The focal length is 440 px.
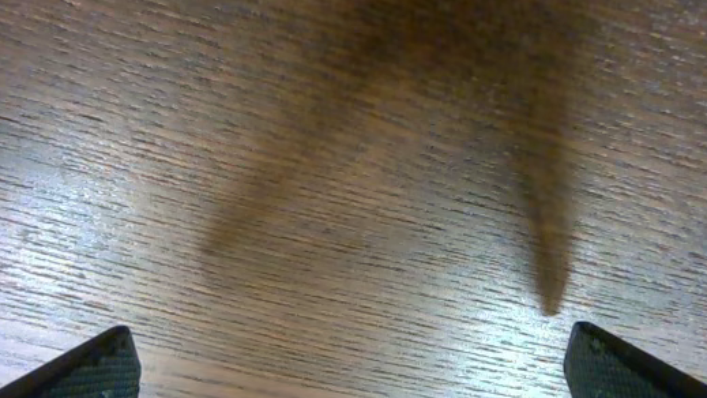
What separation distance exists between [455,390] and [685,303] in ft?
0.196

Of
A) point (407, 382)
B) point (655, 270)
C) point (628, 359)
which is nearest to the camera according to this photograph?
point (628, 359)

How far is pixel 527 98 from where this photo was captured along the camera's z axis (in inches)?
3.24

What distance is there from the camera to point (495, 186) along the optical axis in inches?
3.61

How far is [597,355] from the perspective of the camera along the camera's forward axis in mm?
84

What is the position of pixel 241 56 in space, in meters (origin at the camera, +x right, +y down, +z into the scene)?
(-0.021, -0.027, 0.083)

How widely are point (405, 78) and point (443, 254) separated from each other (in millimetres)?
41

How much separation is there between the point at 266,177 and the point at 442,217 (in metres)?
0.039

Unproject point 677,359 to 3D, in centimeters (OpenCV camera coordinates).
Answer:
(8.1, 4.0, 10.9)

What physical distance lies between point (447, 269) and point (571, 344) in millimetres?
30

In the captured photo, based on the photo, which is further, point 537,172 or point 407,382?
point 407,382

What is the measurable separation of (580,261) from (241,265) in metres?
0.078

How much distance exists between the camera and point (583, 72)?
8.0 centimetres

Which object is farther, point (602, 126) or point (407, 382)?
point (407, 382)

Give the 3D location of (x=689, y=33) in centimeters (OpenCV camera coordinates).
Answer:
(5.8, -2.9, 7.5)

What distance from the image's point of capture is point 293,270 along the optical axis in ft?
0.347

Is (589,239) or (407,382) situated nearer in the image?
(589,239)

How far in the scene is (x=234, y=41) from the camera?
82 millimetres

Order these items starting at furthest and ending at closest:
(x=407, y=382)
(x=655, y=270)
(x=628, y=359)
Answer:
(x=407, y=382) > (x=655, y=270) > (x=628, y=359)

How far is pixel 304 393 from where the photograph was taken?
0.413 feet

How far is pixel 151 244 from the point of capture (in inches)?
4.16

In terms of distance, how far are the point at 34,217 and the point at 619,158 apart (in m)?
0.130

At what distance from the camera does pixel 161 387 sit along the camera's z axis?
0.130 m
